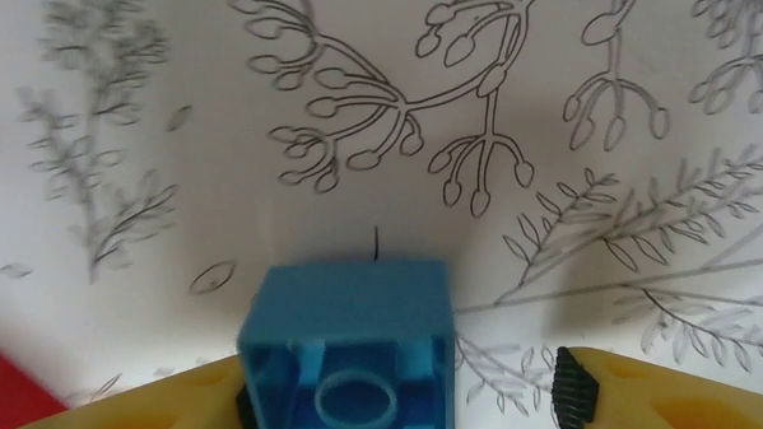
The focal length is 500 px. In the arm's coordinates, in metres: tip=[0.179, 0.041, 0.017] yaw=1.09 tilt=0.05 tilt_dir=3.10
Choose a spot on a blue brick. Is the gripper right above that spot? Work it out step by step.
Blue brick: at (347, 387)
Spot straight below the gripper: (417, 372)
Gap right in the image ~ -0.011 m
Gap up in the image ~ 0.009 m, after correcting for the viewing angle (in raw pixels, the point is below the landing spot)
Image right, in the arm's axes = (cos(yaw), sin(yaw)) = (cos(1.09), sin(1.09)) = (0.462, 0.887)
Image up, in the arm's axes = (-sin(yaw), cos(yaw)) = (-0.887, 0.462)
Move = gap right * image right + gap up * image up = -0.011 * (0.462, 0.887) + 0.009 * (-0.887, 0.462) = (-0.013, -0.006) m
Target = tip + move = (0.179, 0.041) + (-0.013, -0.006) = (0.166, 0.035) m
Distance to move = sqrt((-0.013)**2 + (-0.006)**2) = 0.014 m
Lined up (within 0.02 m)? 0.014 < 0.02, so yes
